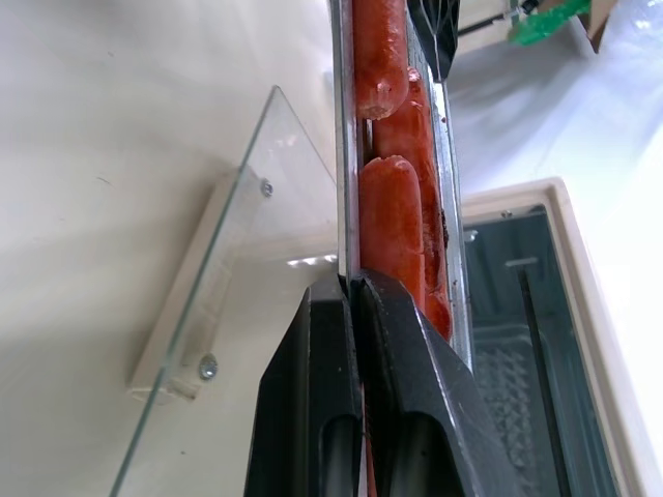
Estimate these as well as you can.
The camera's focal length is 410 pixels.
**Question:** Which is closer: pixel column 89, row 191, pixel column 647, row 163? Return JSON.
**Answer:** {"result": "pixel column 89, row 191"}

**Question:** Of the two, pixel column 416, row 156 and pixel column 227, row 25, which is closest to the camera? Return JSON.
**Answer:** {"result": "pixel column 416, row 156"}

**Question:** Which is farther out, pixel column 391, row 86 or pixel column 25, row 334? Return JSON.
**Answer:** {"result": "pixel column 25, row 334"}

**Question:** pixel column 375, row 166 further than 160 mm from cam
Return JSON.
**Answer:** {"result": false}

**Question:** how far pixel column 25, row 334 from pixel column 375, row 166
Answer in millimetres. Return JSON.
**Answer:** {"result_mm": 149}

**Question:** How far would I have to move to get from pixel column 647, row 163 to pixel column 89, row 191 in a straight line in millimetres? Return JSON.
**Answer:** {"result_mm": 1019}

